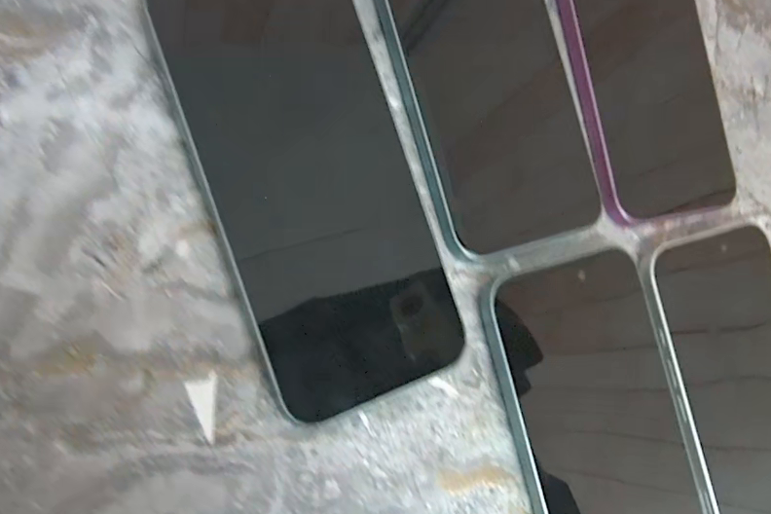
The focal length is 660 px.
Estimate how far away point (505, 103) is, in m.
0.25
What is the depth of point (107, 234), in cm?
19.6
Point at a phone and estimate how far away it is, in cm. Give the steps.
Location: (282, 109)
Edges: (211, 206), (399, 141)
Size in pixels = √((399 − 211)² + (206 − 141)²) = 199 px
Physical size ≈ 6.9 cm
Distance = focal length × physical size ÷ size in pixels = 660 × 6.9 ÷ 199 = 22.9 cm
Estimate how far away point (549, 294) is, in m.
0.24
